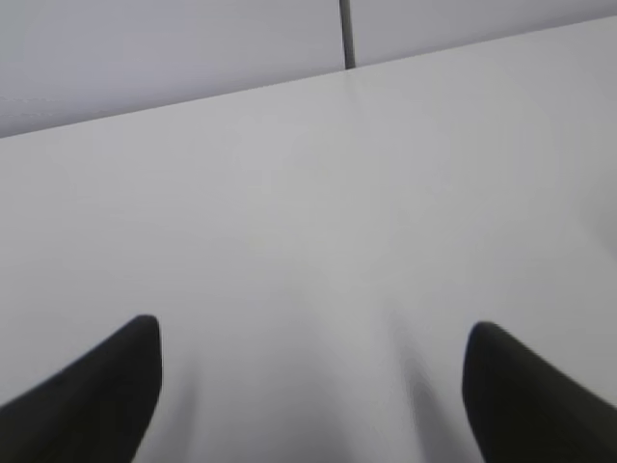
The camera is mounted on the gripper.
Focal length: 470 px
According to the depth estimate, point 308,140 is 30 cm from the camera.
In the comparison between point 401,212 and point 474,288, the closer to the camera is point 474,288.
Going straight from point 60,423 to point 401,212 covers 18 cm.
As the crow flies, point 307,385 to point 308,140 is 17 cm.
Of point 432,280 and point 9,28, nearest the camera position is point 432,280.
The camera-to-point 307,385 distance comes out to 16 cm.
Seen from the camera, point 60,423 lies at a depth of 7 cm.
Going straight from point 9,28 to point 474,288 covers 36 cm.
